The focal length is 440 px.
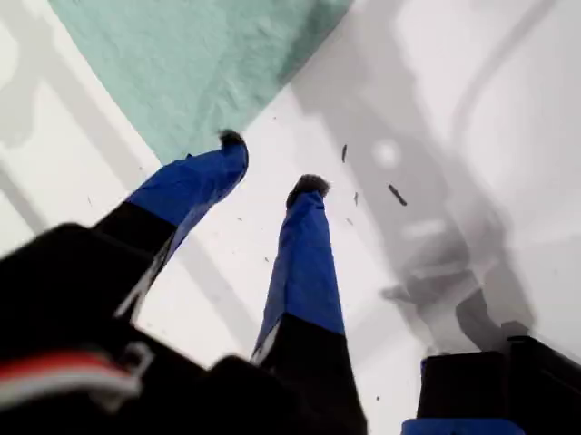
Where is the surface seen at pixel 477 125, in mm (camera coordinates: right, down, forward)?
(92, -45, 218)

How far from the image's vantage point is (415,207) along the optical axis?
9.91 inches

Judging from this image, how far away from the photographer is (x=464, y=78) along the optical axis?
21.1cm

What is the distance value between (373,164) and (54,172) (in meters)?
0.276

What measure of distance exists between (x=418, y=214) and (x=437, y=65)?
0.266 feet

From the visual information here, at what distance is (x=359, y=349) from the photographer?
32.3 centimetres

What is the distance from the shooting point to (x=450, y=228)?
0.816 ft

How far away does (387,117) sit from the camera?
0.235 metres

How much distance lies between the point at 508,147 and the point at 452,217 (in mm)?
47

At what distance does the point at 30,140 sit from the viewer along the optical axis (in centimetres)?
37.4

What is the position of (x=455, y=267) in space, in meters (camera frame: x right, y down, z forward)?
(0.097, 0.029, 0.259)

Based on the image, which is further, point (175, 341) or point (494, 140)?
point (175, 341)

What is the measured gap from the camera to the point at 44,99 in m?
0.344

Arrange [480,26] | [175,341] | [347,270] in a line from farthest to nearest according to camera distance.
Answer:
[175,341], [347,270], [480,26]

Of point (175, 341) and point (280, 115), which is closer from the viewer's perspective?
point (280, 115)

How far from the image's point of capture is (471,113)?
8.54 inches

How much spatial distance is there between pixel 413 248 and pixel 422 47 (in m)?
0.113
